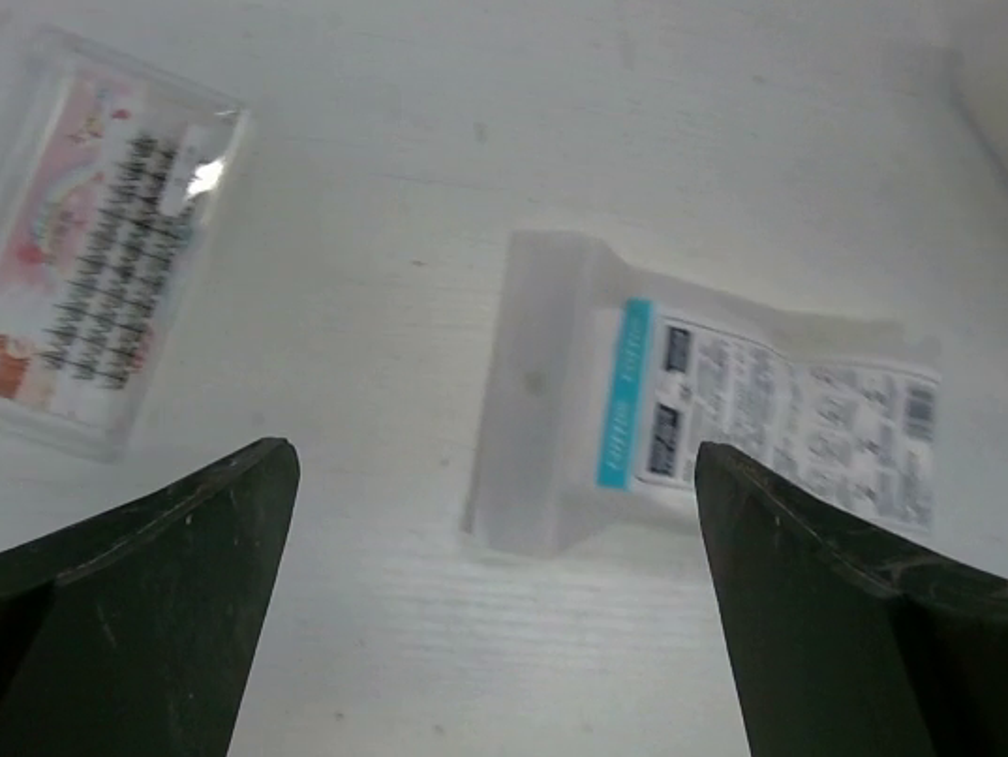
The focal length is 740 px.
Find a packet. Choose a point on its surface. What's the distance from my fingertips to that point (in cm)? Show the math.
Where the fingertips would meet: at (492, 458), depth ≈ 14.9 cm
Packet: at (627, 367), depth ≈ 23.5 cm
Ahead = object depth - fingertip depth = 23.5 - 14.9 = 8.6 cm
Right of the fingertips ≈ 4.0 cm
Down from the fingertips ≈ -1.9 cm
Total distance = √(ahead² + right² + down²) = √(8.6² + 4.0² + (-1.9)²) = 9.7 cm
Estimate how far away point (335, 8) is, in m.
0.246
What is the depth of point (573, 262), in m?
0.264
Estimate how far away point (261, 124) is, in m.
0.241
